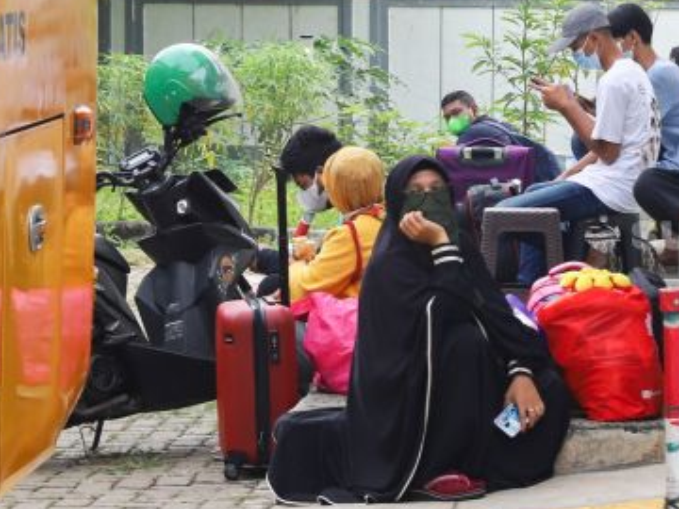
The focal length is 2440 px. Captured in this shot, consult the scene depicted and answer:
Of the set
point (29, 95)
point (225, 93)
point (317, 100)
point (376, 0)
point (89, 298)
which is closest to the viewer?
point (29, 95)

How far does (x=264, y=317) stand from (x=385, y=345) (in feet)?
3.03

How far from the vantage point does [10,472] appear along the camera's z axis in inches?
299

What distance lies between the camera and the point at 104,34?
31344 millimetres

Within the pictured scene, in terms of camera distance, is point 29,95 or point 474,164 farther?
point 474,164

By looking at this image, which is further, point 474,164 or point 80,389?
point 474,164

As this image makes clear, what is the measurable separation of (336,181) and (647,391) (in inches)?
65.4

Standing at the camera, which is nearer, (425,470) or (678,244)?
(425,470)

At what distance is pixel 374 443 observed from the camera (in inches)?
383

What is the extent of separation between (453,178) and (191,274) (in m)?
2.20

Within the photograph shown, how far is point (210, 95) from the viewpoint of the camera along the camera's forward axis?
38.6 feet

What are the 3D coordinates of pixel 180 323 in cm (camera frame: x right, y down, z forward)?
(-74, 32, 1129)

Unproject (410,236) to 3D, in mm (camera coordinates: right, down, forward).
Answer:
(279, -71, 9659)

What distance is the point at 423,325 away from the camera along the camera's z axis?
31.8 feet

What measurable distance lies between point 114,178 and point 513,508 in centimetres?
291

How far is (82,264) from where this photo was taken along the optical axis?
8923 mm

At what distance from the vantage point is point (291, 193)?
24.9m

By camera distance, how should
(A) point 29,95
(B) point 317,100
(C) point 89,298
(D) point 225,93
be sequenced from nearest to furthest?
(A) point 29,95
(C) point 89,298
(D) point 225,93
(B) point 317,100

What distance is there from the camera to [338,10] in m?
31.3

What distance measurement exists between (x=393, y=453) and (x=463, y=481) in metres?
0.30

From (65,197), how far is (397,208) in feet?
5.52

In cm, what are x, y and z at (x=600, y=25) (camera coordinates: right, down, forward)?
(131, -115, 1229)

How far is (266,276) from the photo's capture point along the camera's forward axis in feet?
39.8
